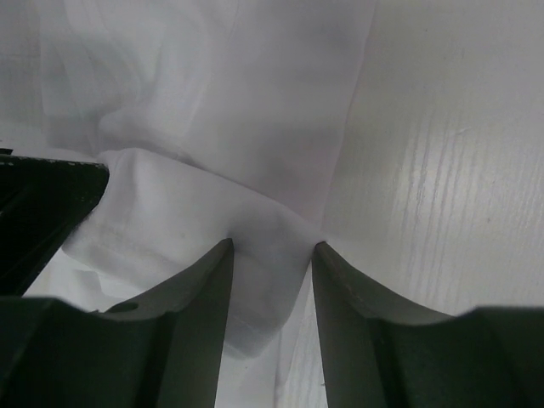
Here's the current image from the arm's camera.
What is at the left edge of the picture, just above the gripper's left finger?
A black object with a straight edge
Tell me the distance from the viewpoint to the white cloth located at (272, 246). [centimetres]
The camera is 15.8 cm from the white cloth located at (272, 246).
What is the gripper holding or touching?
The gripper is pinching a piece of thin white fabric.
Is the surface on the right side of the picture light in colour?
Yes, it is light.
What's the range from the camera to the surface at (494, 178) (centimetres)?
About 15.3 cm.
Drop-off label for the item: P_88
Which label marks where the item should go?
P_88
